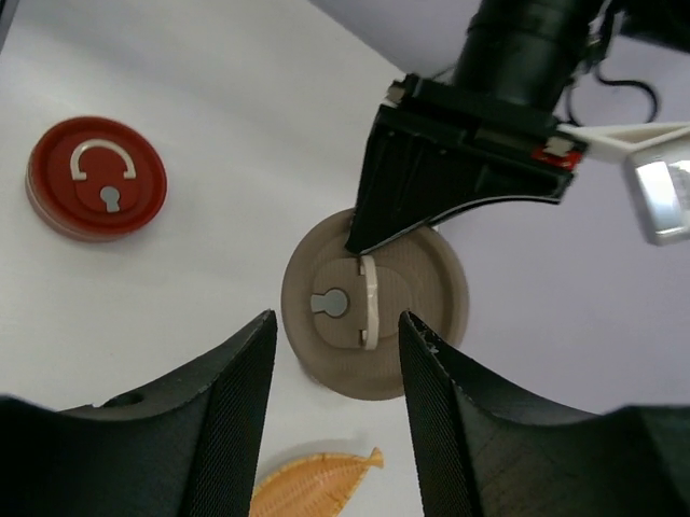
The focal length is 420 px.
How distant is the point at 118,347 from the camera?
17.31 inches

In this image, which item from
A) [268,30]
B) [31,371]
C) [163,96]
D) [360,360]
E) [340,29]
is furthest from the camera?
[340,29]

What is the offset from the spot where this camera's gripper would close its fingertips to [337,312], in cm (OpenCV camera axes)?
(0.0, 1.1, 10.9)

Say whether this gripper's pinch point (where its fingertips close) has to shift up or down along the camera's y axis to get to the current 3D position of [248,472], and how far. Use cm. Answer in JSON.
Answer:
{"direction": "down", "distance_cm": 3.3}

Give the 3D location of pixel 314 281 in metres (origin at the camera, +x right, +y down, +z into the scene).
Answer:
(-0.019, 0.012, 0.264)

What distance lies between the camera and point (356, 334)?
25.1 cm

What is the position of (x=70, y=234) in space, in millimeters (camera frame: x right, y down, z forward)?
(-263, -27, 401)

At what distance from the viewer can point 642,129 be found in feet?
0.571

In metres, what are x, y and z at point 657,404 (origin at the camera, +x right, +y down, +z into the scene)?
(0.400, 0.183, 0.535)

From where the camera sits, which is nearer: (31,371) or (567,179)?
(567,179)

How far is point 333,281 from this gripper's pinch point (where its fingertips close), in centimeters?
11.1

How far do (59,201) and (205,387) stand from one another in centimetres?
37.8

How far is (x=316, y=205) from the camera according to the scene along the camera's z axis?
2.123 ft

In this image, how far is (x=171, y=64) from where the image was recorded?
523 mm

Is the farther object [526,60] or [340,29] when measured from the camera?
[340,29]

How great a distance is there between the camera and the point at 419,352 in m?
0.108

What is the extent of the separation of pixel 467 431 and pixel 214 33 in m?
0.638

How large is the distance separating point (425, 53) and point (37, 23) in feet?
2.290

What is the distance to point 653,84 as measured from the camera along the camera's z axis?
624mm

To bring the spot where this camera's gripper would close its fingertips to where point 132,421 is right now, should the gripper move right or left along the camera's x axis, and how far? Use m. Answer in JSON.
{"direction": "left", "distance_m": 0.024}

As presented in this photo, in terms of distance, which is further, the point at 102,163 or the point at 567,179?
the point at 102,163

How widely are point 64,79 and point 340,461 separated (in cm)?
56.0

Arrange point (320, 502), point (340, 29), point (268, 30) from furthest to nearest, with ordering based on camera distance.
point (340, 29) → point (268, 30) → point (320, 502)

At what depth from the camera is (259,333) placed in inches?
4.67

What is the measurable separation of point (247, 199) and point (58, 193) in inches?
9.11

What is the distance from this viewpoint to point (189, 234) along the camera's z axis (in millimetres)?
508

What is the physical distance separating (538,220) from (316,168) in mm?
382
